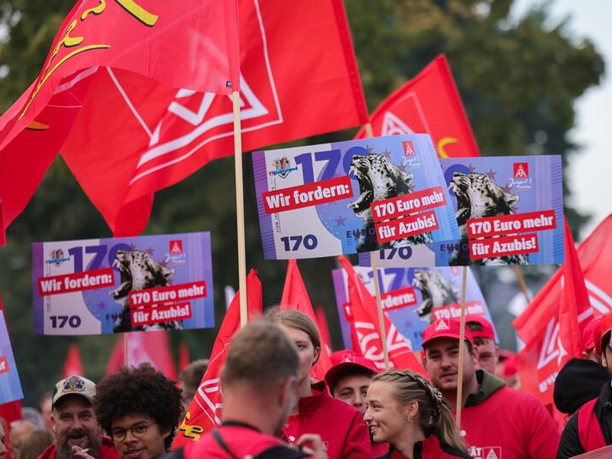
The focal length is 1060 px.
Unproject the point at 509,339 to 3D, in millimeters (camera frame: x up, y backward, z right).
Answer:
(-5597, -53799, 10381)

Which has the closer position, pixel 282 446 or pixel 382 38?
pixel 282 446

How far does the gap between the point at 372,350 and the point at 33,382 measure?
35427 mm

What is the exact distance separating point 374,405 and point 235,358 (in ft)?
6.27

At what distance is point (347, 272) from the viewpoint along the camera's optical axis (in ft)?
26.4

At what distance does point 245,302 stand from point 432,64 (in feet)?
17.3

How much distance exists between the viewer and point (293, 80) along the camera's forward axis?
25.7 ft

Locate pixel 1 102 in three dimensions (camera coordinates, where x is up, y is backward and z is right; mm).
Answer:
(2064, -17290, -4959)

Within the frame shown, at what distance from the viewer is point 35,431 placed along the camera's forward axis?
25.0ft

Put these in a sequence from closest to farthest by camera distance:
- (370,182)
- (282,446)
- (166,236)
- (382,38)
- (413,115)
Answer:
(282,446) < (370,182) < (166,236) < (413,115) < (382,38)

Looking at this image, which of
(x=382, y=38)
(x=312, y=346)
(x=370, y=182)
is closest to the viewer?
(x=312, y=346)

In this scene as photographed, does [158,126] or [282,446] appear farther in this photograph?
[158,126]

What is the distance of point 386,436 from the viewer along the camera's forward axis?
5.19 metres

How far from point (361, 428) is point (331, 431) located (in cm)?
16

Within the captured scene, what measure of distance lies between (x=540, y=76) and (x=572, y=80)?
1.01m

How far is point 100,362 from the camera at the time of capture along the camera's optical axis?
3851 centimetres

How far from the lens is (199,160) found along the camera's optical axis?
7.67 m

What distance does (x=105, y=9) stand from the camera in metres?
6.44

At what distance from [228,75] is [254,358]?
3174 mm

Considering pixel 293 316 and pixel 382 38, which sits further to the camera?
pixel 382 38

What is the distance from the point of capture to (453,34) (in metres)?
23.4

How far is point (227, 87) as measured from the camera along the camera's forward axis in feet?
20.5

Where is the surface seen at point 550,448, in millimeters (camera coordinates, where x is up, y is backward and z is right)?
(-1261, -6067, 1409)
